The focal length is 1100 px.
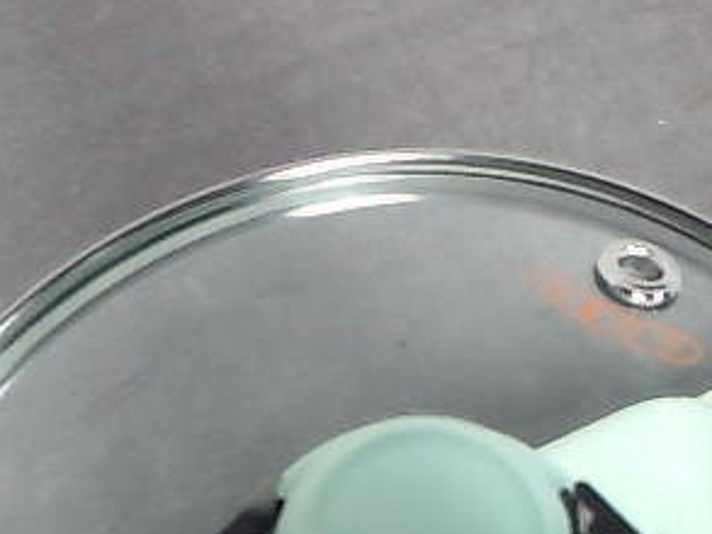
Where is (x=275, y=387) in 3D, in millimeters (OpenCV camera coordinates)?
(-12, 18, 168)

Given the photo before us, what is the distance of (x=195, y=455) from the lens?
16.3 cm

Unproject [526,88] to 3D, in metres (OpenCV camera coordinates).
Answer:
(0.076, -0.080, 0.491)

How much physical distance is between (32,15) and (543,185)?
0.40 m

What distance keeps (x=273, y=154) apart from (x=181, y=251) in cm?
31.0

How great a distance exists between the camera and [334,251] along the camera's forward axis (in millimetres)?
174

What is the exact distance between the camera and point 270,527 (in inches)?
4.34

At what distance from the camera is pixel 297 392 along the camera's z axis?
0.17m

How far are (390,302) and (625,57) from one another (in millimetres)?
360

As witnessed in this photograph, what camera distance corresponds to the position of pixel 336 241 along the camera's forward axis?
174 mm

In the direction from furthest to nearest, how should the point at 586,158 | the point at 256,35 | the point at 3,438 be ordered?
the point at 256,35, the point at 586,158, the point at 3,438

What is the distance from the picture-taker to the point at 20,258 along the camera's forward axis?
458mm

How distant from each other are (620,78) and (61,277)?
14.56 inches

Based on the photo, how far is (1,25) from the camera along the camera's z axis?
52.0 centimetres

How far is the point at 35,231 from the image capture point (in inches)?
18.28

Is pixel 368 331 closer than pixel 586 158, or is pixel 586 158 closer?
pixel 368 331

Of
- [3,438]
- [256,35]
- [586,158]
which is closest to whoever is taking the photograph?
[3,438]

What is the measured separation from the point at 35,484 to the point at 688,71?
0.40m

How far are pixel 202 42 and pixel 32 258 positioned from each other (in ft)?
0.42

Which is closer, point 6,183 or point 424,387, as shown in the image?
point 424,387

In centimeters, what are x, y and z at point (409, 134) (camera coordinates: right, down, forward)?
(2.3, -5.8, 48.1)

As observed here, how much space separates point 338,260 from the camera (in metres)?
0.17

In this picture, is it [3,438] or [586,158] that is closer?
[3,438]
